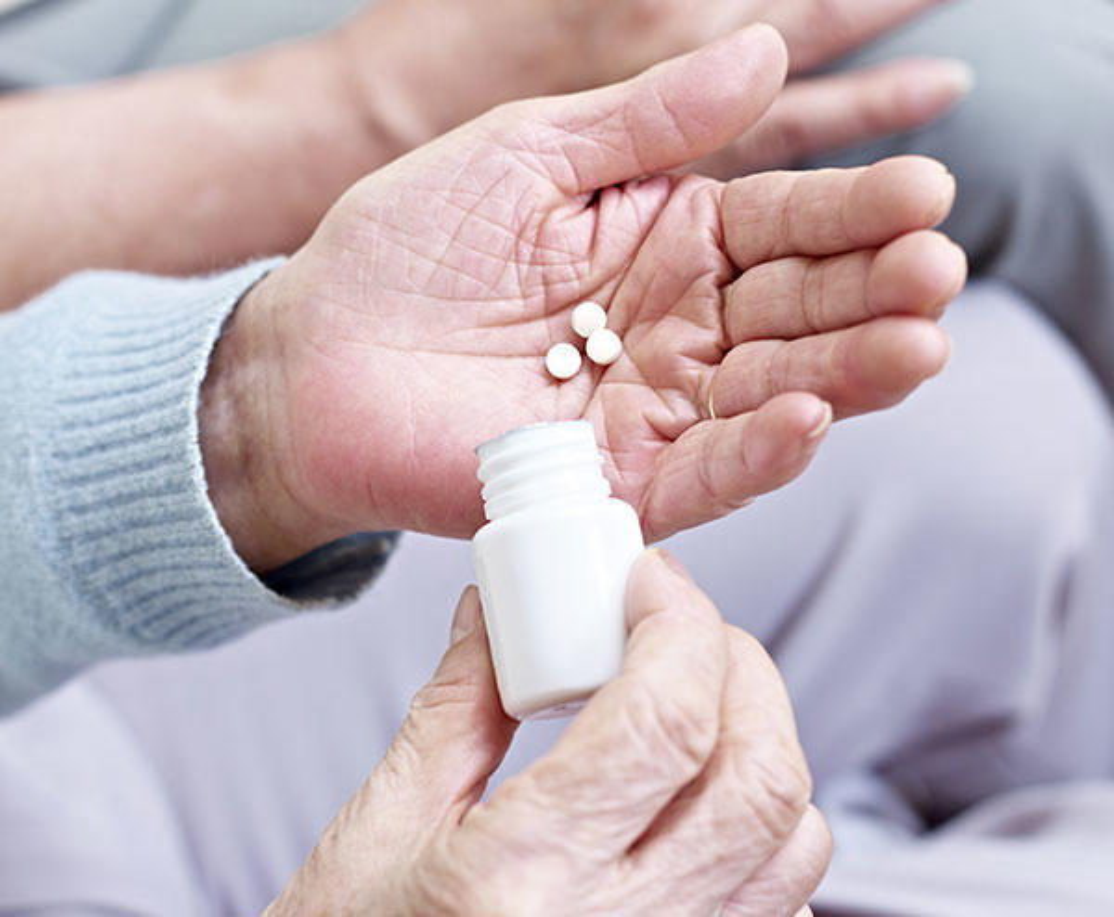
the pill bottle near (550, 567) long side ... 6 centimeters
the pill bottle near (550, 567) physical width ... 3 centimeters
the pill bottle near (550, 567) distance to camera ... 37 centimeters
